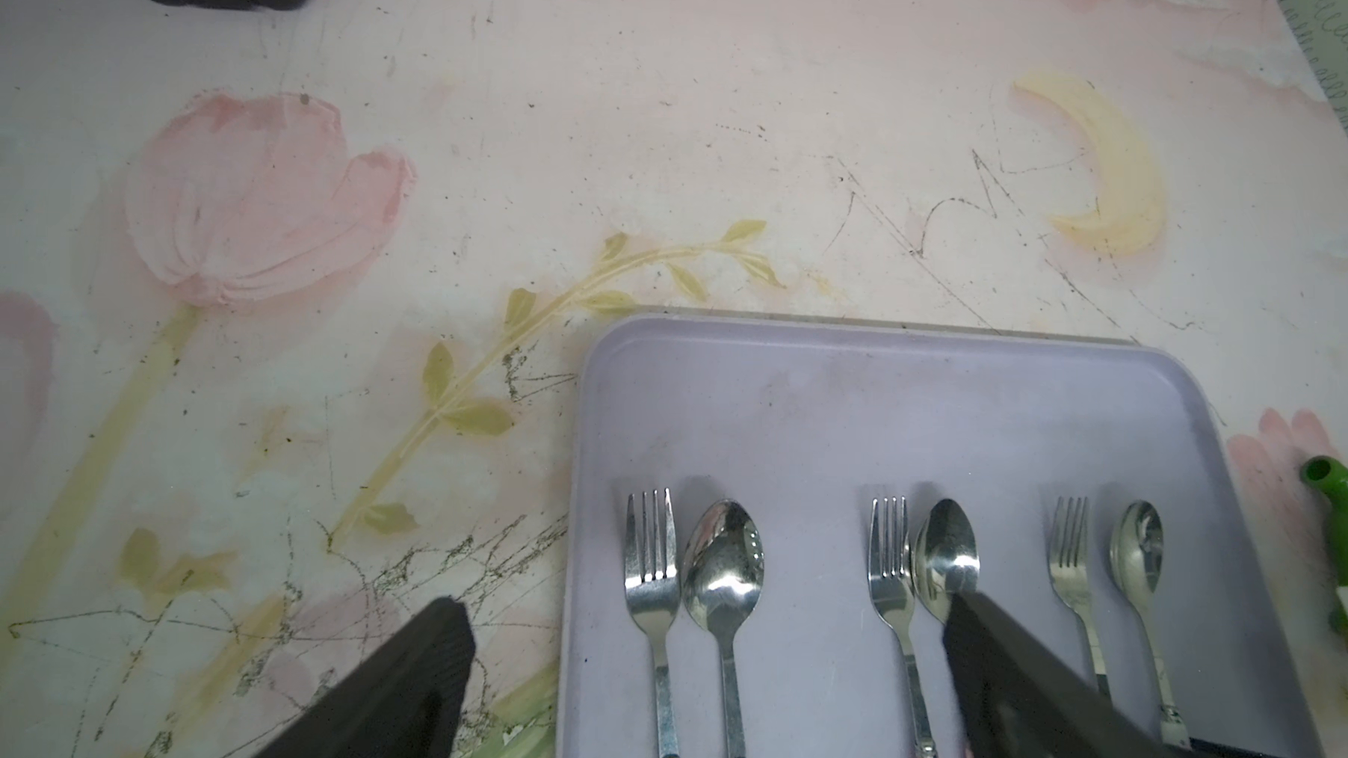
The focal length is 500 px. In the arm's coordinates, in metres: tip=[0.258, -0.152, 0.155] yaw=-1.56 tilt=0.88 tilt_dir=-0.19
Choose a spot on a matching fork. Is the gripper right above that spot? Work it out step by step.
Matching fork: pixel (650, 542)
Spot straight below the gripper: (639, 589)
Offset right in the image ≈ 0.004 m
Offset up in the image ≈ 0.018 m
Image right, in the arm's axes = (cos(yaw), sin(yaw)) = (cos(-1.56), sin(-1.56)) = (0.011, -1.000)
Image up, in the arm's axes = (-sin(yaw), cos(yaw)) = (1.000, 0.011)
Move = offset right · image right + offset up · image up = 0.004 · (0.011, -1.000) + 0.018 · (1.000, 0.011) = (0.018, -0.004) m
Goal = tip + move = (0.258, -0.152) + (0.018, -0.004) = (0.276, -0.156) m
Distance to move = √(0.018² + (-0.004)²) = 0.018 m
Lined up (within 0.02 m)? 0.018 < 0.02, so yes
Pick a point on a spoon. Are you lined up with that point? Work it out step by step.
Spoon: pixel (725, 545)
Spot straight below the gripper: (639, 589)
Offset right in the image ≈ 0.034 m
Offset up in the image ≈ 0.017 m
Image right, in the arm's axes = (cos(yaw), sin(yaw)) = (cos(-1.56), sin(-1.56)) = (0.011, -1.000)
Image up, in the arm's axes = (-sin(yaw), cos(yaw)) = (1.000, 0.011)
Move = offset right · image right + offset up · image up = 0.034 · (0.011, -1.000) + 0.017 · (1.000, 0.011) = (0.017, -0.034) m
Goal = tip + move = (0.258, -0.152) + (0.017, -0.034) = (0.275, -0.186) m
Distance to move = √(0.017² + (-0.034)²) = 0.038 m
Lined up (within 0.02 m)? 0.038 ≥ 0.02, so no
